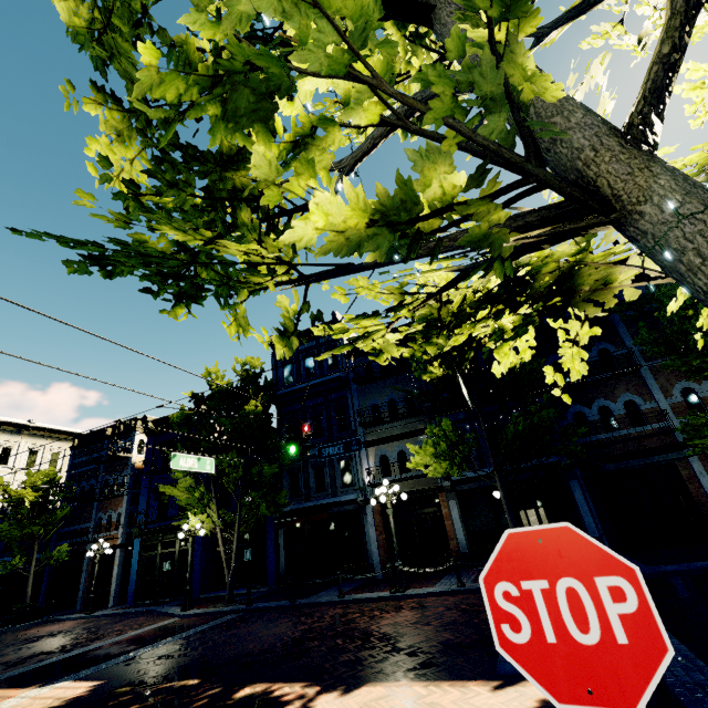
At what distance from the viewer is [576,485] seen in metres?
14.4

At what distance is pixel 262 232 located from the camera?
259 centimetres

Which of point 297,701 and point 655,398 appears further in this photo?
point 655,398

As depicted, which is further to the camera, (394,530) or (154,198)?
(394,530)

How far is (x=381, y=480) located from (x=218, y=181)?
17.5m

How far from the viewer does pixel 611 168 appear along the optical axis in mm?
1113

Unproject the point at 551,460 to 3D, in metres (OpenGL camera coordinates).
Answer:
(8.33, -4.50, -14.94)

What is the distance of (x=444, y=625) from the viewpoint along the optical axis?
321 inches

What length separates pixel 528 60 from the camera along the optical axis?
110 cm

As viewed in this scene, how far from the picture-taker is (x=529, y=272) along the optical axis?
2.31 meters

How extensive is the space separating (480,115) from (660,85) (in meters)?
0.56

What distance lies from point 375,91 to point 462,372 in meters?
12.1

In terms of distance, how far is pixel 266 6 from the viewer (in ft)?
3.30

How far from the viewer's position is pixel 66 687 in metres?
7.90

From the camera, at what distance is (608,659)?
952 millimetres

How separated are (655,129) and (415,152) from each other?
0.74 metres

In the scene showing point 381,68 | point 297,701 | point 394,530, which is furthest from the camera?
point 394,530

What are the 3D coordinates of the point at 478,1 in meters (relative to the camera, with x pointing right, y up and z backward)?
(0.35, 1.00, -1.01)

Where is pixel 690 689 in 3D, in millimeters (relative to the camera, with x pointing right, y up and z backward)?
(3992, -3979, -4195)

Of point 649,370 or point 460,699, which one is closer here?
point 460,699

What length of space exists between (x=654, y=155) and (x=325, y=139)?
112 centimetres

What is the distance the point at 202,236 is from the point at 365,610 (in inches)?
496

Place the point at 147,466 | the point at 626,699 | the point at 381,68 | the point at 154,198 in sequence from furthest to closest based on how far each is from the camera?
the point at 147,466 > the point at 154,198 > the point at 381,68 > the point at 626,699
